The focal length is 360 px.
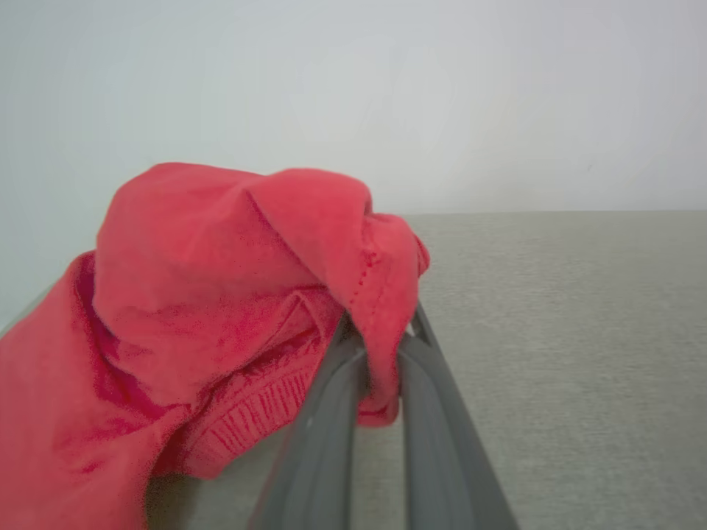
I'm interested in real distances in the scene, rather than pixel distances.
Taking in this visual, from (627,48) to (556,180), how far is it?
17.1cm

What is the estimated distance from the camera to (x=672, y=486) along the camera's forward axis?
0.461 feet

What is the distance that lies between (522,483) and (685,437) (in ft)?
0.302

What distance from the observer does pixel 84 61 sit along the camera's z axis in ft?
1.388

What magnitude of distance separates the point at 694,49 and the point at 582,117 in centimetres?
14.9

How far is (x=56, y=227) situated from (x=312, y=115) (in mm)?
414

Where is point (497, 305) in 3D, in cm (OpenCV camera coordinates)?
(10.2, 2.9, 24.5)

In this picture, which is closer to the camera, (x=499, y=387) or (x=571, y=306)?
(x=499, y=387)

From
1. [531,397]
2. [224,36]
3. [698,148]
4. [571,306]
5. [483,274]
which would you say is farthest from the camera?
[698,148]

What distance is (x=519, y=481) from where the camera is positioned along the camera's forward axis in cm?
14.8

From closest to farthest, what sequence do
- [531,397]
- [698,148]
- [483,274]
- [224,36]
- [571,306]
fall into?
1. [531,397]
2. [571,306]
3. [483,274]
4. [224,36]
5. [698,148]

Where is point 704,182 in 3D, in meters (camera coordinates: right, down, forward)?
(0.519, -0.124, 0.479)

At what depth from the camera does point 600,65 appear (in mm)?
412

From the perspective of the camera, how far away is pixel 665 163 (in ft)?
1.536

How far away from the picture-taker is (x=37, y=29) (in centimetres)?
40.5

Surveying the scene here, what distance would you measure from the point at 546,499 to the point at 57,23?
2.020 feet

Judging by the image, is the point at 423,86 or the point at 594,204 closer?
the point at 423,86

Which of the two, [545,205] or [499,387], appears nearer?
[499,387]

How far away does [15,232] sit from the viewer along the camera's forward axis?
536mm

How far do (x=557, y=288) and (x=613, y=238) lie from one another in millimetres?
128

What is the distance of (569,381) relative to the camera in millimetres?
188

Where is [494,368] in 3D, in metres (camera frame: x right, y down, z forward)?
(0.082, 0.060, 0.198)

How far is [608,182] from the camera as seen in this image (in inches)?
19.11
